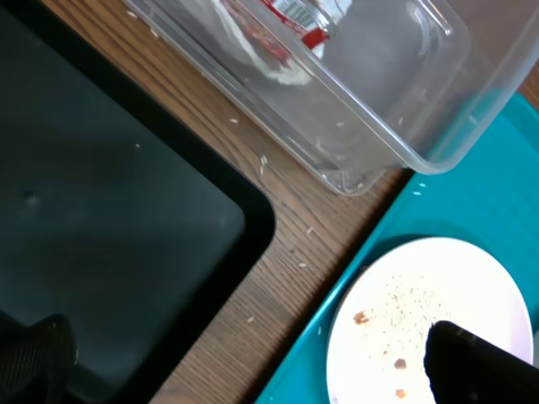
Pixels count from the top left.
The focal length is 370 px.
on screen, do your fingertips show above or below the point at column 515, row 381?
The fingertips appear above the point at column 515, row 381 in the 2D image.

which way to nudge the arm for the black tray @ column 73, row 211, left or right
The black tray @ column 73, row 211? left.

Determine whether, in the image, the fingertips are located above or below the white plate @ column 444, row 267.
The fingertips appear below the white plate @ column 444, row 267 in the image.

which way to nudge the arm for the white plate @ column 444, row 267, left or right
The white plate @ column 444, row 267? right.

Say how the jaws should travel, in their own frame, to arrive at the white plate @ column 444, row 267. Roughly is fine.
Go 6 in right, 4 in down and 7 in forward.

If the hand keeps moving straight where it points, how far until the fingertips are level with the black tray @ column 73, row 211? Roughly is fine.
Something like 6 in.

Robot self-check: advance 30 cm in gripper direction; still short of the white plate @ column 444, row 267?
no

